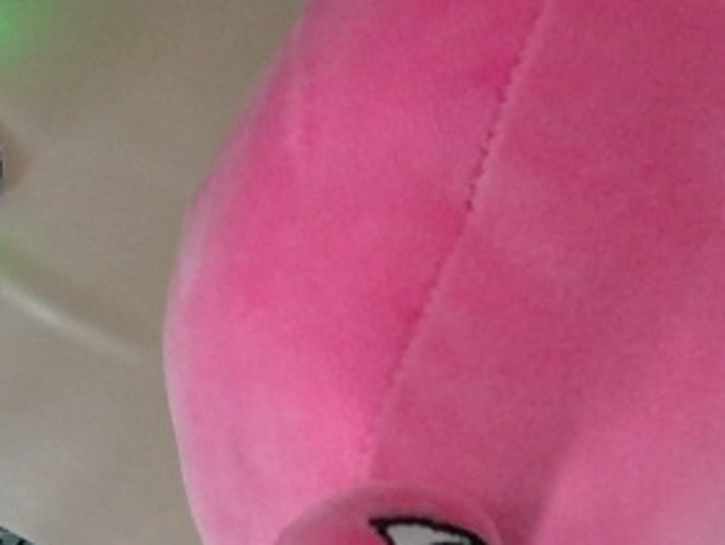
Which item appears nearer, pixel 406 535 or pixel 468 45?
pixel 406 535

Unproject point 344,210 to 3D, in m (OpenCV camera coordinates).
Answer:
(-0.003, -0.010, 0.164)

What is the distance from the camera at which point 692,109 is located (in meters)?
0.165

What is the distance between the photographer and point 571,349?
153 millimetres

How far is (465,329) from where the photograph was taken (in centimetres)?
15.3

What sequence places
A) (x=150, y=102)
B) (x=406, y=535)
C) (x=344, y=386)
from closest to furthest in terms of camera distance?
1. (x=406, y=535)
2. (x=344, y=386)
3. (x=150, y=102)

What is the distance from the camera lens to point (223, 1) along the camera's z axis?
1.954 ft

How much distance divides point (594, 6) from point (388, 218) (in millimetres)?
50

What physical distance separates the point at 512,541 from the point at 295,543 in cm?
3.5

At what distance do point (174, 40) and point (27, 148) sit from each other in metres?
0.199

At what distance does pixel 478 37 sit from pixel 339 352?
0.189 ft

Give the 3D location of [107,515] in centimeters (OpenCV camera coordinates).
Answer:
(-29.2, 27.9, 115.4)

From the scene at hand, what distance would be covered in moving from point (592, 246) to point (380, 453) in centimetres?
4.7

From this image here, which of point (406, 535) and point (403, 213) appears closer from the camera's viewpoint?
point (406, 535)

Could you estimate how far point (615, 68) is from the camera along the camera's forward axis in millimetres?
165

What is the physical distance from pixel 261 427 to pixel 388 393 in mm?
22

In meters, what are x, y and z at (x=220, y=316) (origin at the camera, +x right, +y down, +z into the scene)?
(-0.023, 0.008, 0.168)

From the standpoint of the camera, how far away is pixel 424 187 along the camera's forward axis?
0.162 metres

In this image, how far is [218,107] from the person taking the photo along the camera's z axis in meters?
0.651

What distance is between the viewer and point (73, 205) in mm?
791

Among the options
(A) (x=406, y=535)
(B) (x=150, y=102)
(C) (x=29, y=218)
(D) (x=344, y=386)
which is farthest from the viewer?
(C) (x=29, y=218)

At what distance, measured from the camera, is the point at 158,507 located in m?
1.075
